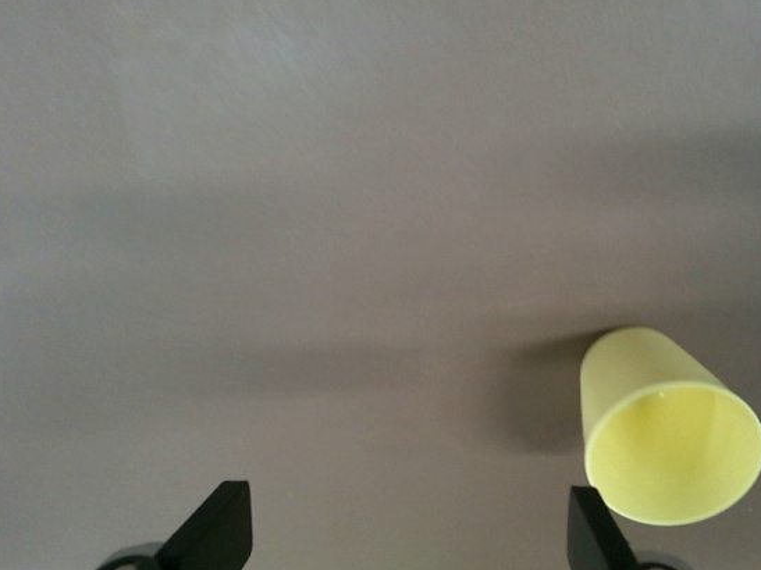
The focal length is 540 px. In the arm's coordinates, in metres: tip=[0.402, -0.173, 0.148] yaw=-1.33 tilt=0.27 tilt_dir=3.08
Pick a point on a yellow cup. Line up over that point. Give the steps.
Yellow cup: pixel (674, 444)
Where the gripper would land: (449, 328)
Gap right in the picture ≈ 0.120 m
Gap up in the picture ≈ -0.048 m
Picture right, in the arm's axes = (cos(yaw), sin(yaw)) = (cos(-1.33), sin(-1.33)) = (0.238, -0.971)
Picture up, in the arm's axes = (-sin(yaw), cos(yaw)) = (0.971, 0.238)
Move = gap right × picture right + gap up × picture up = 0.120 × (0.238, -0.971) + (-0.048) × (0.971, 0.238) = (-0.018, -0.128) m
Goal = tip + move = (0.402, -0.173) + (-0.018, -0.128) = (0.384, -0.301) m
Length of the move = √((-0.018)² + (-0.128)²) = 0.129 m
Already lined up (within 0.02 m)? 0.129 ≥ 0.02, so no
